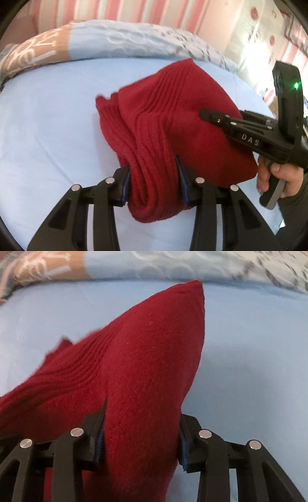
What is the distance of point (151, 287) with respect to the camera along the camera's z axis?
0.455 metres

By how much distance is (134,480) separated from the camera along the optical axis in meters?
0.068

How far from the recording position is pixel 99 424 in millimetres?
81

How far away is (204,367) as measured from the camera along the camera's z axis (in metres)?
0.264

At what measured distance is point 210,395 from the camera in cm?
23.4

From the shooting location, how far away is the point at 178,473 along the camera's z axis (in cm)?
17.0

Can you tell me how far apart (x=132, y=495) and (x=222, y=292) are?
496mm

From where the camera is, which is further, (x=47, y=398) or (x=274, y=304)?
(x=274, y=304)

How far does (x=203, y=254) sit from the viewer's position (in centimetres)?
40.2

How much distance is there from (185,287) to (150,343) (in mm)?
89

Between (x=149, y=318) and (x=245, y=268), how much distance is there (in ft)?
1.546

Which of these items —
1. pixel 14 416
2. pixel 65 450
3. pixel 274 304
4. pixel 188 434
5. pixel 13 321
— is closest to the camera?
pixel 65 450

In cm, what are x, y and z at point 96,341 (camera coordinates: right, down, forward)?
(-4.4, -2.6, 12.7)

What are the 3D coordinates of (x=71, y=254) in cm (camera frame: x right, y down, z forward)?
(-30.7, -45.6, 47.7)

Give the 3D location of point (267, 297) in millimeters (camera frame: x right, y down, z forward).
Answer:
(346, -221, 395)

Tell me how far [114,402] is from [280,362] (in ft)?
1.012

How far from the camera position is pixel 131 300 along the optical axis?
41.2 cm

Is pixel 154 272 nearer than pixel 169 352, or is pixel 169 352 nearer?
pixel 169 352

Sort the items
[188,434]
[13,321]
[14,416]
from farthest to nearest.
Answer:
[13,321] > [14,416] > [188,434]

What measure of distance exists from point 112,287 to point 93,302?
0.335ft

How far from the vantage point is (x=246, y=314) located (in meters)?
0.346

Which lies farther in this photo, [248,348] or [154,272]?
[154,272]
